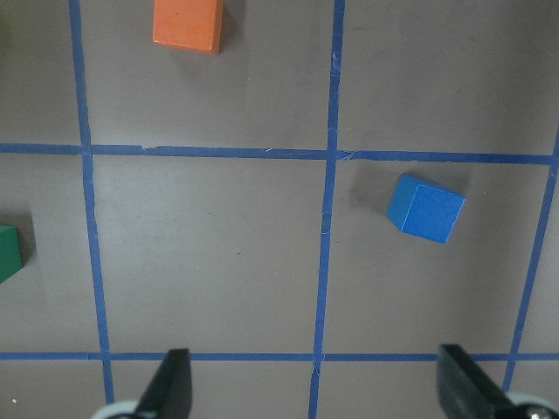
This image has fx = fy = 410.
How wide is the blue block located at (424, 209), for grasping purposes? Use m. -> 0.066 m
